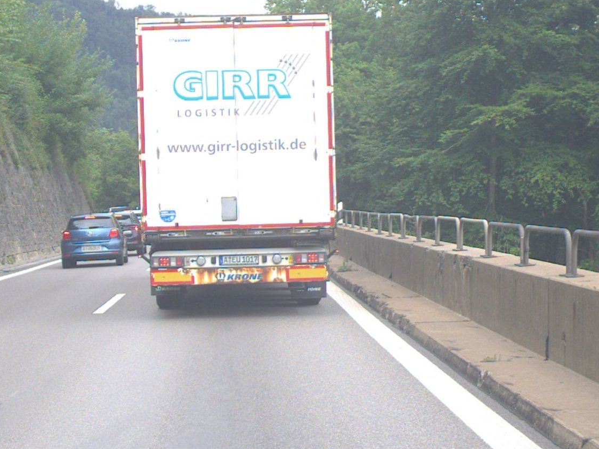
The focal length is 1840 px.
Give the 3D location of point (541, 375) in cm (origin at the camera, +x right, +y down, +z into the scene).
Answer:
(194, 121, 1487)

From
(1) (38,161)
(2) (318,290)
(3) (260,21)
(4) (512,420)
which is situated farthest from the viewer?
(1) (38,161)

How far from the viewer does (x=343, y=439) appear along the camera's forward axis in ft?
39.2

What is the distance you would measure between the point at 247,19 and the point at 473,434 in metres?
11.9

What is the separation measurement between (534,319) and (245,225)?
6.61m

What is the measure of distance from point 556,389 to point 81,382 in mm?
4347

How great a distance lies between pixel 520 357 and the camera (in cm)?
1625

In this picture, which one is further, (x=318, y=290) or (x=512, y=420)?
(x=318, y=290)

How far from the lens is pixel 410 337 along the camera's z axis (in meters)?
20.2

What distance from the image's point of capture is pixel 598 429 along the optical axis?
1118 centimetres

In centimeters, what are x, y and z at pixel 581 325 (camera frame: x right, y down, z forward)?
(227, 81, 1493)

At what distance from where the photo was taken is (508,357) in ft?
52.7

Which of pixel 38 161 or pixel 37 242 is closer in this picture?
pixel 37 242

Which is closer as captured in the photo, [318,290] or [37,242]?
[318,290]

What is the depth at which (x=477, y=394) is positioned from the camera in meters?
14.5

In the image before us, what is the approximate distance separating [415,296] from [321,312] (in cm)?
148

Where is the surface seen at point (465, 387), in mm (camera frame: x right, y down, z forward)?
(1351, 1318, 15034)

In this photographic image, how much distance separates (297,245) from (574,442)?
1356 cm

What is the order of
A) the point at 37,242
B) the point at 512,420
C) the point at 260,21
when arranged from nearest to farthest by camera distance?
1. the point at 512,420
2. the point at 260,21
3. the point at 37,242

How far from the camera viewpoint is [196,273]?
23442 millimetres

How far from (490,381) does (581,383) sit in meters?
1.22

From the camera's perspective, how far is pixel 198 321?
2359 centimetres

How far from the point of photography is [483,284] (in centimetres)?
2114
